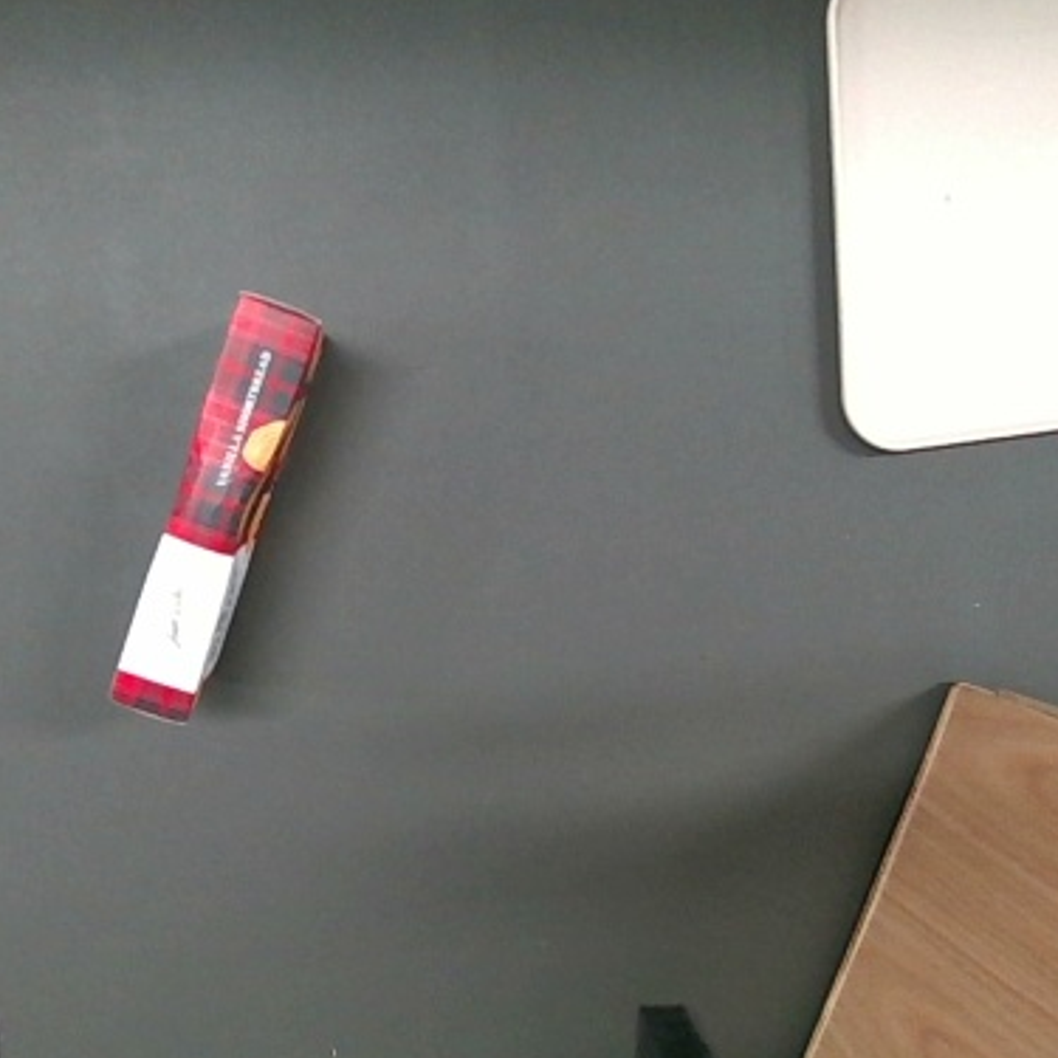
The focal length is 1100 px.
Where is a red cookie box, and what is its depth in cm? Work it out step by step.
Position in the image: (221, 509)
Edges: (149, 715), (286, 306)
Size in the image = sqrt((286 - 149)**2 + (715 - 306)**2) = 431 px
Actual size ~ 21.2 cm
Distance from the camera = focal length * actual size / size in the image = 1100 * 21.2 / 431 = 54.1 cm
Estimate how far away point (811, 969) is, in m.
0.716
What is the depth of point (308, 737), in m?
0.666
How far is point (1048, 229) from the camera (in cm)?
61.7
